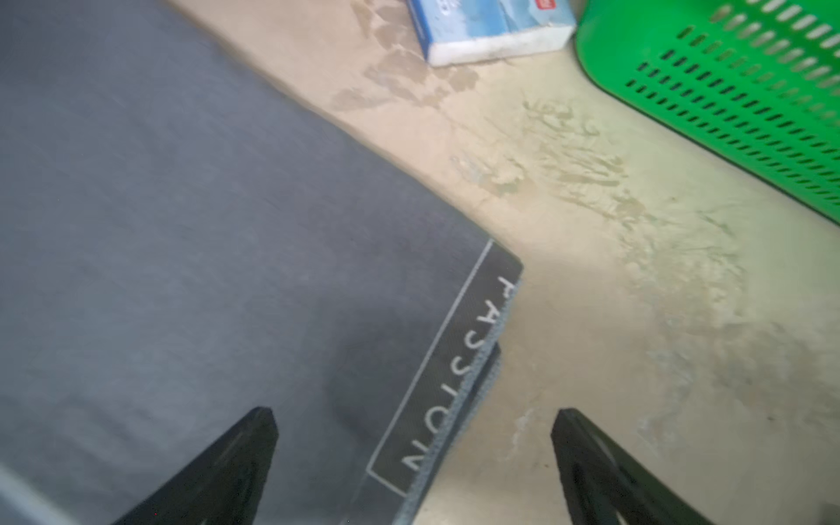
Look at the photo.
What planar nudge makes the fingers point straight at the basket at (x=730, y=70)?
6.4 in to the right / 4.0 in up
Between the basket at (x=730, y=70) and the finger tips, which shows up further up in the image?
the basket at (x=730, y=70)
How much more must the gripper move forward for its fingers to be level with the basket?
~4.5 in
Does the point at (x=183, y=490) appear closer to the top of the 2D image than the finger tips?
no
